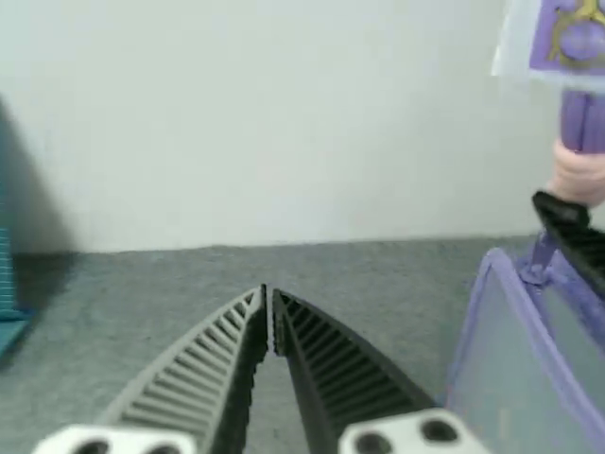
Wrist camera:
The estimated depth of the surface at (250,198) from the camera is 488 mm.
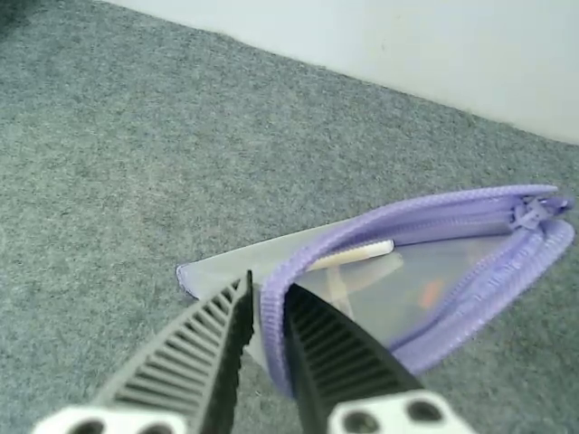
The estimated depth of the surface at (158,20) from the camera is 413 mm.
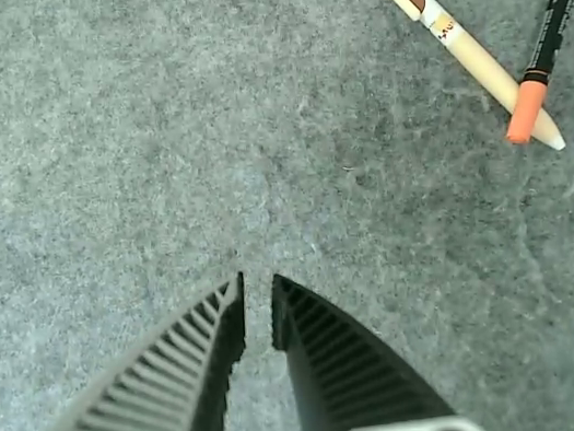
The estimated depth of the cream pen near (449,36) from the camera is 226 mm.
